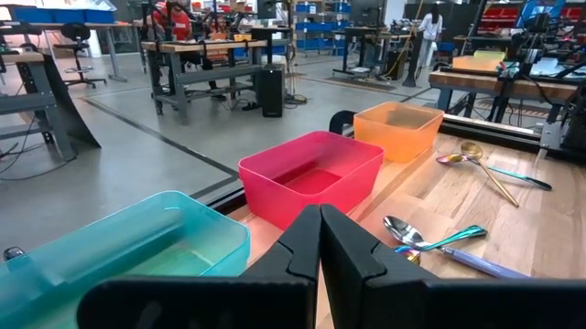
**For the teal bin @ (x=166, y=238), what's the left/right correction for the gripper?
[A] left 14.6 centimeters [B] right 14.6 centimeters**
[A] left 14.6 centimeters

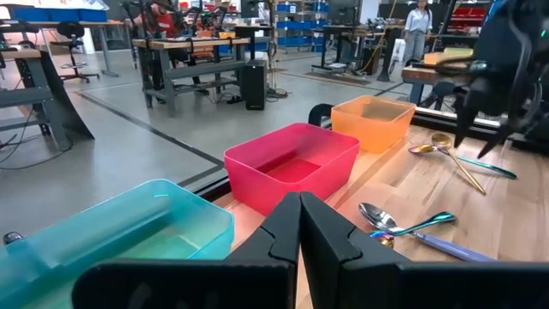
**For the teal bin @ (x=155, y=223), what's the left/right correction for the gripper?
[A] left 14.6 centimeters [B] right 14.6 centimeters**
[A] left 14.6 centimeters

